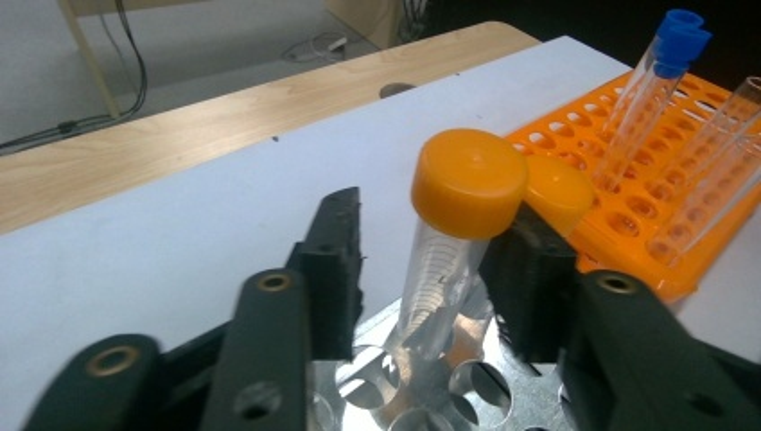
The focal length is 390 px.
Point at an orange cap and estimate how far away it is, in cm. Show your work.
Position in the image: (471, 175)
Endpoints: (417, 171), (521, 197)
Span in the image = sqrt((521 - 417)**2 + (197 - 171)**2) = 107 px
Actual span ~ 2.2 cm
Depth = focal length * actual span / span in the image = 390 * 2.2 / 107 = 8.0 cm
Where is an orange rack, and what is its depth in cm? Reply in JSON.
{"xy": [625, 218], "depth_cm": 20.7}
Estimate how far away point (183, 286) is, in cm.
20.5
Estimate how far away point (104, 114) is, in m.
1.364
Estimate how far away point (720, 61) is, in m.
0.832
